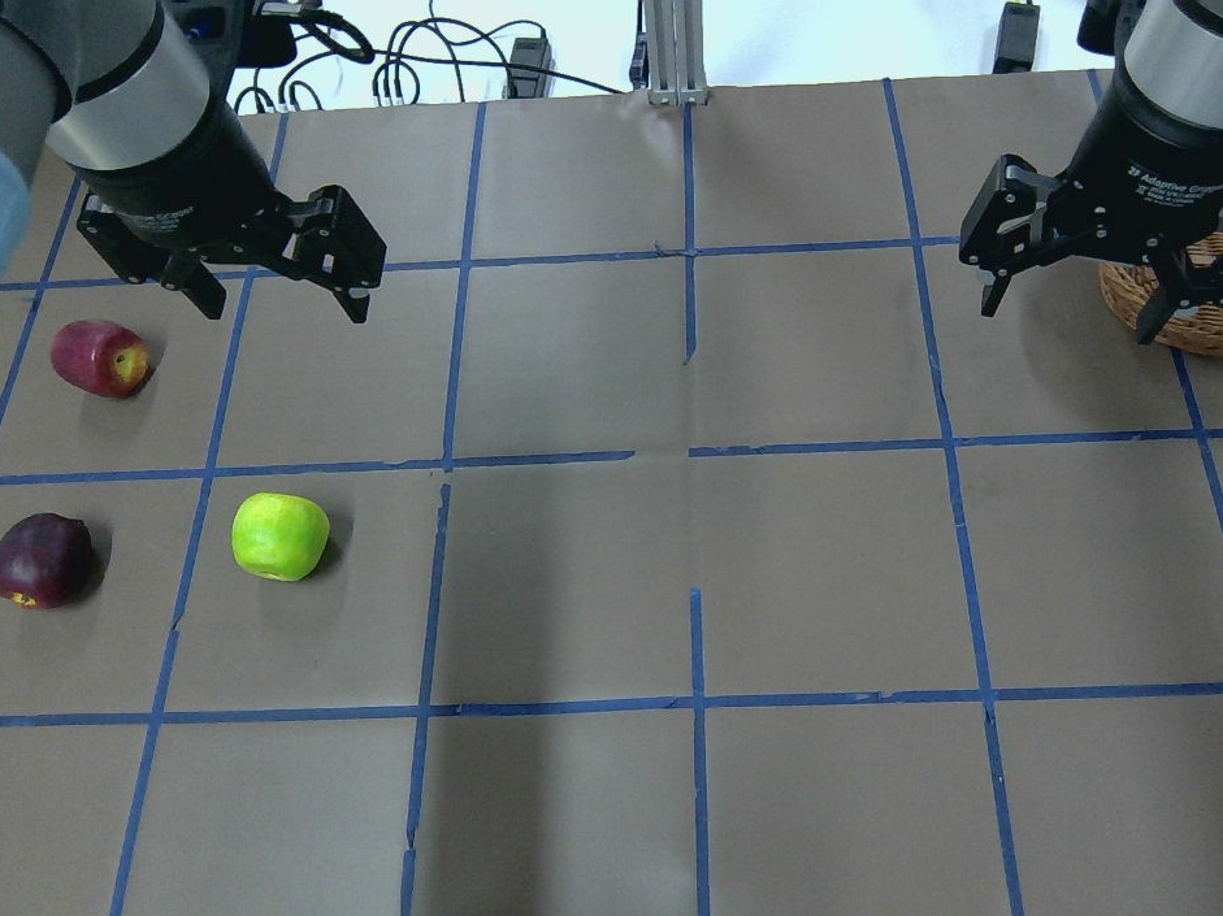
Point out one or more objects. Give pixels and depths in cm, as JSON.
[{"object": "aluminium frame post", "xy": [675, 29], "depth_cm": 97.1}]
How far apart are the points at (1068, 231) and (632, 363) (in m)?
0.52
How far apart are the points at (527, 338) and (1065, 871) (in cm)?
68.8
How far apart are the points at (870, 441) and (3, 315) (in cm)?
93.9
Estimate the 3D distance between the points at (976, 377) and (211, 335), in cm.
80.4
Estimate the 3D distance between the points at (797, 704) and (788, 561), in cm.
13.0
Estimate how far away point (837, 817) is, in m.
0.74
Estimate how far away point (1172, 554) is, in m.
0.82
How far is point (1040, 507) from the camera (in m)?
0.84
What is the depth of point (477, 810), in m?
0.76
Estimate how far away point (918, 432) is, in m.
0.88
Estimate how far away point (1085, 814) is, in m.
0.73
